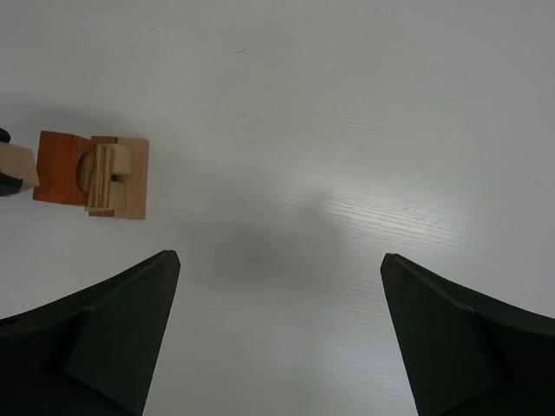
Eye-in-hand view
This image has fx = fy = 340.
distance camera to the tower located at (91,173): 313mm
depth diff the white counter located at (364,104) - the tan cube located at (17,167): 124mm
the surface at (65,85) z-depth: 390mm
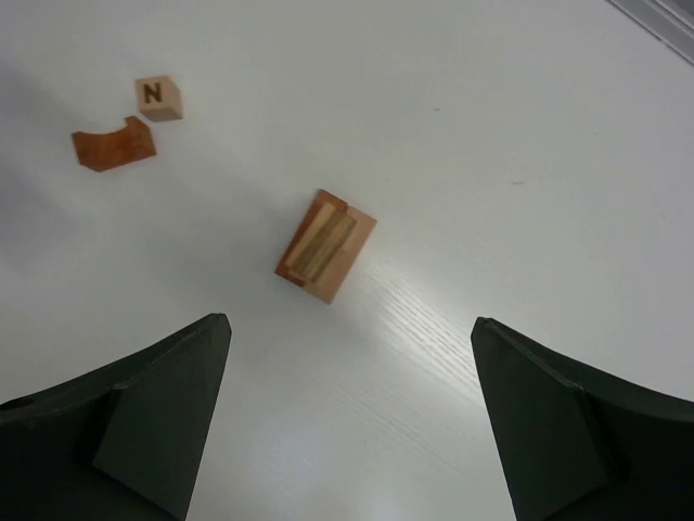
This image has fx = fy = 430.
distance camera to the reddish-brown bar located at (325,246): 336mm
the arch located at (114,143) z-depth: 396mm
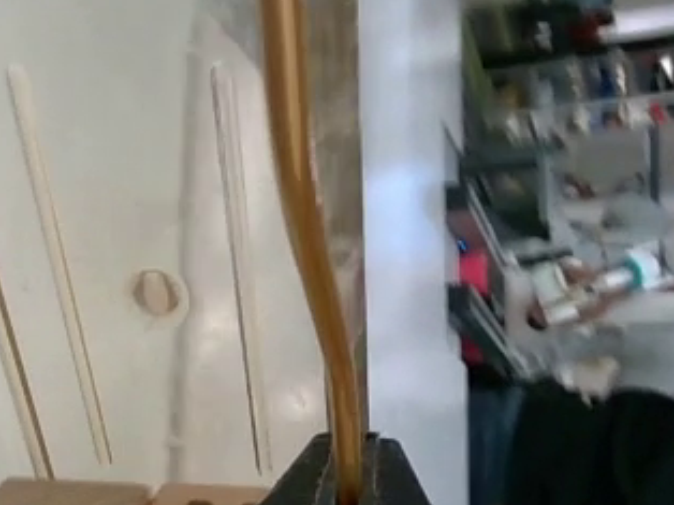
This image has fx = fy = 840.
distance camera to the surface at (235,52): 416mm
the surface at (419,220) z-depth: 761mm
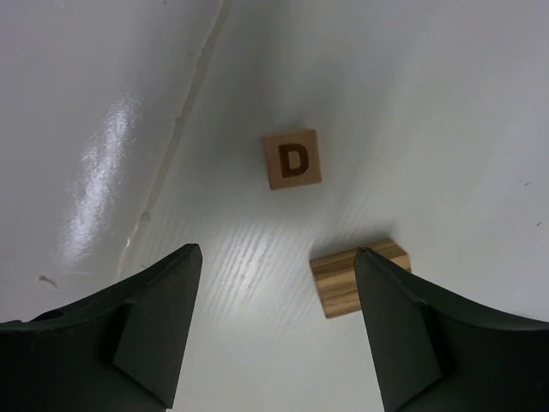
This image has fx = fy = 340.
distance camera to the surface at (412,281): 104mm
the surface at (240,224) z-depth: 221mm
